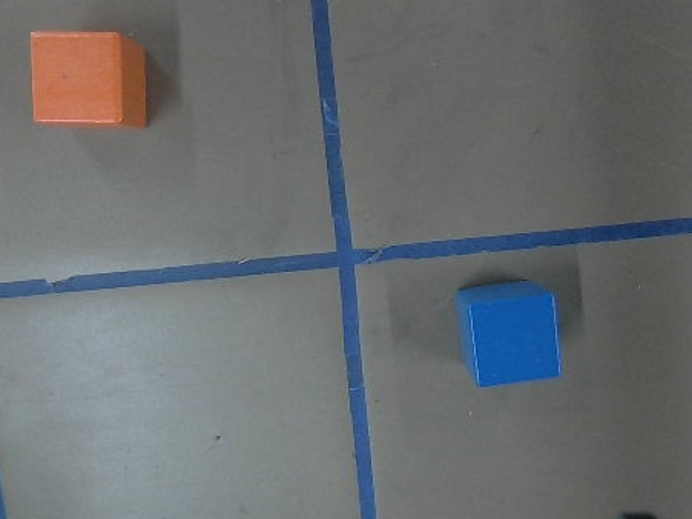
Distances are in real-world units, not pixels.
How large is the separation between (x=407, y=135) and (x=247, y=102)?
9.9cm

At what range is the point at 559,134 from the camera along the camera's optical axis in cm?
43.7

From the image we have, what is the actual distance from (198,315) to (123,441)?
0.098m

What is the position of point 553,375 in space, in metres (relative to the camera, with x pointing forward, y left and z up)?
(0.404, -0.117, -0.066)

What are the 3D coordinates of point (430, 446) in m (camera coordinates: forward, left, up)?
(0.461, -0.055, -0.121)

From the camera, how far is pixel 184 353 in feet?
1.493

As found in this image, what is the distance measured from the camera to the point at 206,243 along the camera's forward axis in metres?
0.447

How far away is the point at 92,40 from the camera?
15.13 inches

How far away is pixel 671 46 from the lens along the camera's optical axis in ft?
1.410

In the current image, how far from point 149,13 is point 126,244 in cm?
14.1

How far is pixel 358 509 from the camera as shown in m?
0.466

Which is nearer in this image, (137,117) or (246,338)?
(137,117)

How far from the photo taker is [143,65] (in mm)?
429

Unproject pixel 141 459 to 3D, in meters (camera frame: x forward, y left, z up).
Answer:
(0.464, 0.134, -0.131)

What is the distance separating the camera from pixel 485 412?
45.8 cm

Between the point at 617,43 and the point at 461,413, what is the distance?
0.807ft

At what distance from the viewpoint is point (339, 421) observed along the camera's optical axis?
1.507ft

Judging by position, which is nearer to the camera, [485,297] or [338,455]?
[485,297]

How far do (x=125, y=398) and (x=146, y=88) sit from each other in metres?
0.196

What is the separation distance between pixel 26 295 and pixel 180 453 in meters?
0.141

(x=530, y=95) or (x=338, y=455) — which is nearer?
(x=530, y=95)
